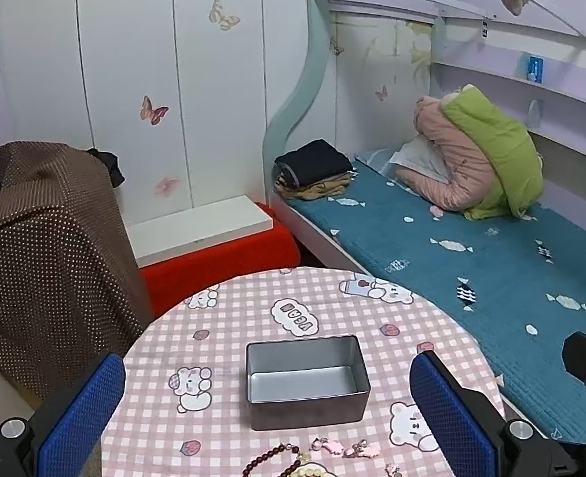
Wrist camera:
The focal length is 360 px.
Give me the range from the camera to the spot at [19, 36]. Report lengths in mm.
903

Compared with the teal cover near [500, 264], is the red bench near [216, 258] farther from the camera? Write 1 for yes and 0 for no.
1

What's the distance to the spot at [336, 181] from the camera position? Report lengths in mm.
1609

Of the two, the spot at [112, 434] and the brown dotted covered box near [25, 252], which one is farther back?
brown dotted covered box near [25, 252]

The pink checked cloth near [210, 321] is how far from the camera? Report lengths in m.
0.563

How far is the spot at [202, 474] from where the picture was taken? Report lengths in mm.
338

